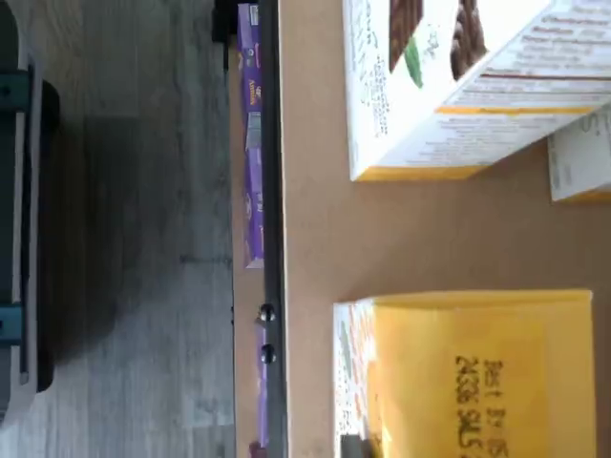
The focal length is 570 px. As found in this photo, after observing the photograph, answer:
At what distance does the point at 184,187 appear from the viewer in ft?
3.165

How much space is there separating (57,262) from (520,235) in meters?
0.824

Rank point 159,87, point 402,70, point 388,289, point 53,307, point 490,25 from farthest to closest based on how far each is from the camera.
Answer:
1. point 159,87
2. point 53,307
3. point 388,289
4. point 402,70
5. point 490,25

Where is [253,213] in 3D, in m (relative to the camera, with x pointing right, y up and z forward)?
(-0.074, 0.032, 0.707)

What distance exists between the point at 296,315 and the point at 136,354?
74.5cm

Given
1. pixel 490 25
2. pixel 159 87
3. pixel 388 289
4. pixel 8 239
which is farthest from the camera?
pixel 159 87

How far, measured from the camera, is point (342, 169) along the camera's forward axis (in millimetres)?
253

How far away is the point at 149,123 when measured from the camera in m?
0.968

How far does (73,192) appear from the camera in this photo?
933mm

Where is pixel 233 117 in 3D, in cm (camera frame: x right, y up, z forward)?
(-12.9, 19.6, 92.9)

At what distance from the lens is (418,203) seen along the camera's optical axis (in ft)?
0.841

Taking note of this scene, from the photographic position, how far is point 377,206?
253 mm

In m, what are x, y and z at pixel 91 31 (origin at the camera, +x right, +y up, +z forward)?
(-0.373, 0.350, 0.973)

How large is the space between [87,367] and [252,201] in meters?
0.422

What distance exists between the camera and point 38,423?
88.9 centimetres

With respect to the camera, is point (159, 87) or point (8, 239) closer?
point (8, 239)

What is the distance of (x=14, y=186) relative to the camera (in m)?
0.612

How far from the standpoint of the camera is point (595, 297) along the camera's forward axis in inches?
10.45

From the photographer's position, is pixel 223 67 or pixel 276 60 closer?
pixel 276 60

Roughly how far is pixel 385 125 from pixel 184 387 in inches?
31.91

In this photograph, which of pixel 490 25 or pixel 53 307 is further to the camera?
pixel 53 307

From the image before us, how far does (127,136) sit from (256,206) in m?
0.373

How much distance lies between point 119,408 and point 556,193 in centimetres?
81.6
